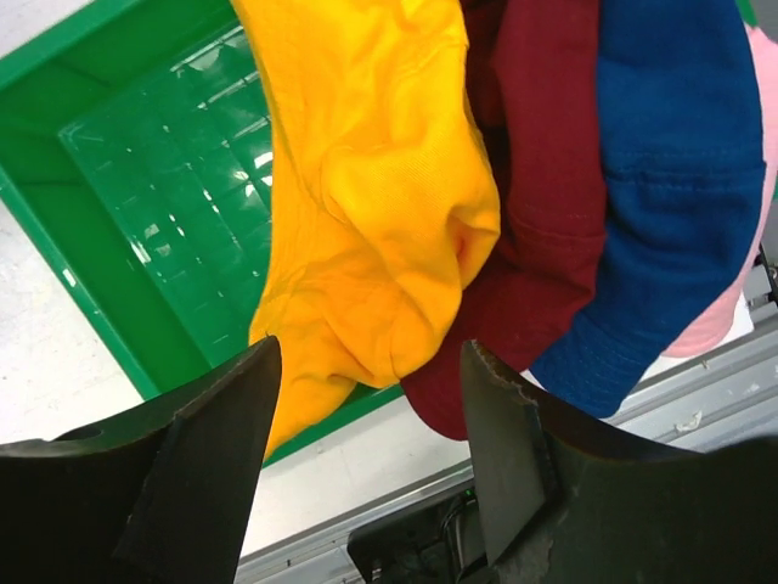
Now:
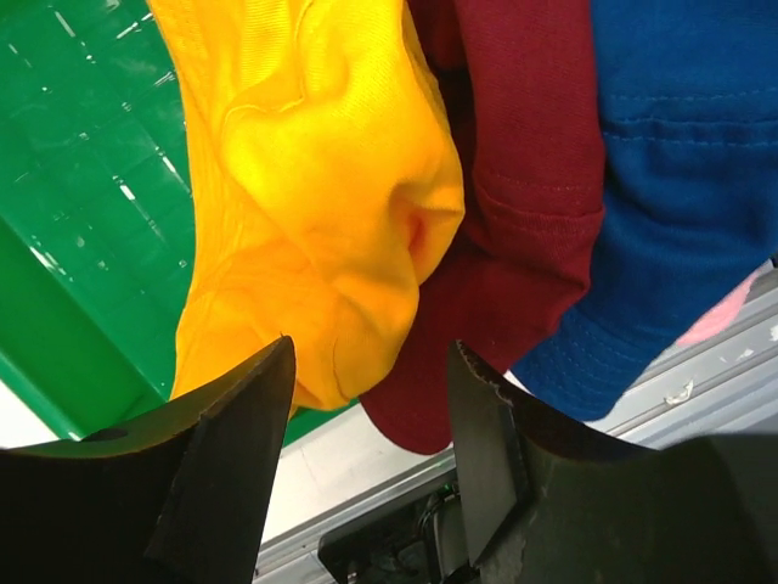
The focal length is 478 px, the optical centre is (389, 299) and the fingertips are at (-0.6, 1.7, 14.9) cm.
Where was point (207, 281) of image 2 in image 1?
[280, 286]
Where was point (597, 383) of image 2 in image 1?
[604, 383]
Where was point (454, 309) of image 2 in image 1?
[487, 311]
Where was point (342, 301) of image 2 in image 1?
[400, 299]
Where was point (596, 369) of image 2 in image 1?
[602, 369]
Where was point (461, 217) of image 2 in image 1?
[497, 236]
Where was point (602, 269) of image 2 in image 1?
[606, 283]
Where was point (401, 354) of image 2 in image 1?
[445, 342]
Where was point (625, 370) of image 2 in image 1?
[626, 371]
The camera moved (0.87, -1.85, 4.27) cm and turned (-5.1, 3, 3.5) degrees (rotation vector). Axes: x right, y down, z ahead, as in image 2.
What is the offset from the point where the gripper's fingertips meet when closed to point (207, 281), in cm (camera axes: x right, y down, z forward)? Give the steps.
In image 1: (280, 286)
Lens distortion: small
Without the rotation = (280, 286) rotated by (5.1, -3, -3.5) degrees = (251, 250)
Shift in x = 251 - 207 = 44 px
Pixels from centre = 251 - 389 = -138 px
Depth = (focal length * move right - pixels from centre * move ahead) / shift = (478 * 0.87 - (-138) * 4.27) / 44 = (415.86 - (-589.26)) / 44 = 1005.12 / 44 = 22.8 cm
Right of the camera = (x - centre x) * depth / focal length = (207 - 389) * 22.8 / 478 = -8.7 cm
Down from the camera = (y - centre y) * depth / focal length = (281 - 299) * 22.8 / 478 = -0.9 cm
Offset = (right, down, depth) - fingertips = (-8.7, -0.9, 22.8) - (-0.6, 1.7, 14.9) = (-8.1, -2.6, 7.9) cm
Would closing now pinch that exact spot? no
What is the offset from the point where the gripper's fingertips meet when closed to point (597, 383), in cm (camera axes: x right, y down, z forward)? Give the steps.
In image 1: (604, 383)
Lens distortion: small
Without the rotation = (604, 383) rotated by (5.1, -3, -3.5) degrees = (576, 326)
Shift in y = 326 - 383 = -57 px
Pixels from centre = 326 - 299 = 27 px
Depth = (focal length * move down - pixels from centre * move ahead) / shift = (478 * (-1.85) - 27 * 4.27) / (-57) = (-884.3 - 115.29) / (-57) = -999.59 / (-57) = 17.5 cm
Right of the camera = (x - centre x) * depth / focal length = (597 - 389) * 17.5 / 478 = 7.6 cm
Down from the camera = (y - centre y) * depth / focal length = (383 - 299) * 17.5 / 478 = 3.1 cm
Offset = (right, down, depth) - fingertips = (7.6, 3.1, 17.5) - (-0.6, 1.7, 14.9) = (8.2, 1.4, 2.6) cm
Would closing now pinch that exact spot? no
